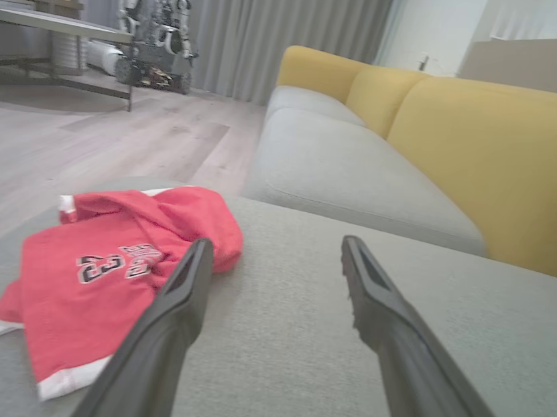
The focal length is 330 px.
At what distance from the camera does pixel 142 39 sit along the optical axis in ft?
10.288

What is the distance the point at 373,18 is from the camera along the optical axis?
11.047 ft

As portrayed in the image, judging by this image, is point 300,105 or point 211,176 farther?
point 300,105

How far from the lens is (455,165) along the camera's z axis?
1022mm

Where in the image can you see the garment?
[100, 279]

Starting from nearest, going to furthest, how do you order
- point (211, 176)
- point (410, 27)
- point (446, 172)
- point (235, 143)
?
1. point (446, 172)
2. point (211, 176)
3. point (235, 143)
4. point (410, 27)

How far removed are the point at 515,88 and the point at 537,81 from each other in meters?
0.392

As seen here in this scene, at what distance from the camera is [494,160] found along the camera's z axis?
2.810 ft

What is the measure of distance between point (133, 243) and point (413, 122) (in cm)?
139.1

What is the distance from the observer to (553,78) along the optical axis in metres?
1.136

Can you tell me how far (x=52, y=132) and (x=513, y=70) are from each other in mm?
2049

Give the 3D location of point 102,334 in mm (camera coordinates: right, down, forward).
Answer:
(-120, 87, 218)

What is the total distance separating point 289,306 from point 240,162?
157.0 centimetres

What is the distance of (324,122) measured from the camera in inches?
54.42

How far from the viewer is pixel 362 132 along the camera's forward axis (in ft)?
4.690

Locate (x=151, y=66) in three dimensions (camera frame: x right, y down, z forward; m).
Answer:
(-1.155, -1.298, 2.997)

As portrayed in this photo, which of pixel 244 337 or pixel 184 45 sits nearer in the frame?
pixel 244 337

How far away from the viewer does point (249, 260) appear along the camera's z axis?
354 mm
